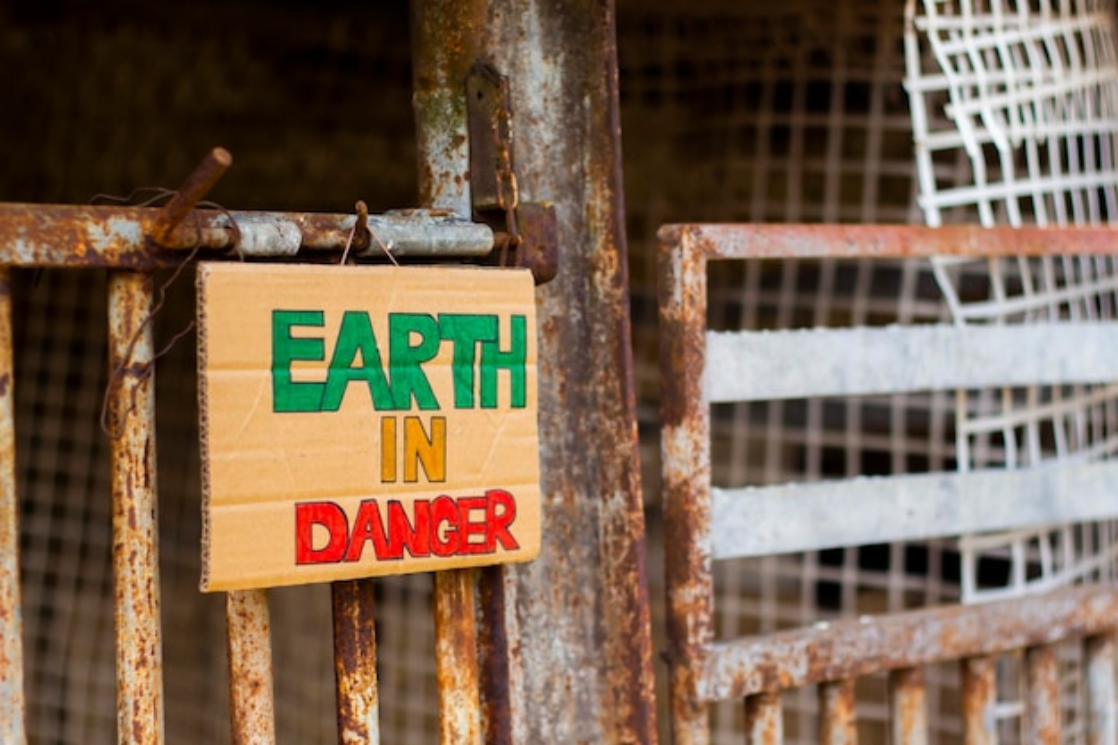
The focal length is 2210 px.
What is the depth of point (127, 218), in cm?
175.1
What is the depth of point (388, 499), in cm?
180.1
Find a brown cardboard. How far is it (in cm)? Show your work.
Position in the image: (363, 420)
Endpoints: (202, 442), (534, 399)
Size in pixels = √((534 − 202)² + (442 − 399)²) = 335 px
Actual size ≈ 27.1 cm
Depth = focal length × actual size / size in pixels = 2210 × 27.1 / 335 = 178.8 cm
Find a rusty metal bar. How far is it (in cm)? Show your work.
Position in the image: (190, 193)
Endpoints: (152, 238), (227, 150)
Size in pixels = √((227 − 152)² + (238 − 150)²) = 116 px
Actual size ≈ 8.9 cm
Depth = focal length × actual size / size in pixels = 2210 × 8.9 / 116 = 169.6 cm
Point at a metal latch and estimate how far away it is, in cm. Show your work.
Position in the image: (500, 181)
Endpoints: (474, 65), (536, 283)
Size in pixels = √((536 − 474)² + (283 − 65)²) = 227 px
Actual size ≈ 20.2 cm
Depth = focal length × actual size / size in pixels = 2210 × 20.2 / 227 = 196.7 cm
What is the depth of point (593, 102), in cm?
206.8
